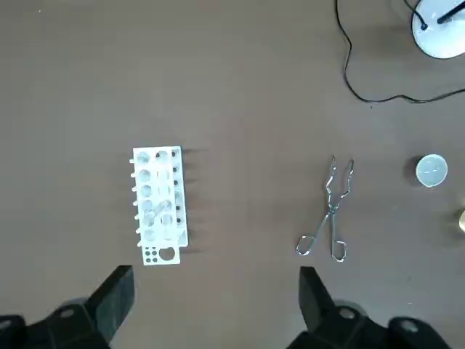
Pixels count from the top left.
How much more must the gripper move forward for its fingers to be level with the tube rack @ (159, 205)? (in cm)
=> It's 35.9 centimetres.
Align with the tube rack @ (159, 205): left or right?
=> Going by the photo, left.
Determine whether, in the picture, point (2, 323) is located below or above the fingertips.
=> Point (2, 323) appears below the fingertips in the picture.
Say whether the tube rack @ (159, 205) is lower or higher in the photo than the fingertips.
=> In the photo, the tube rack @ (159, 205) appears higher than the fingertips.
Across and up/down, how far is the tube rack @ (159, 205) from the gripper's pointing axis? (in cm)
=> Shift 13.5 centimetres left and 4.5 centimetres down.
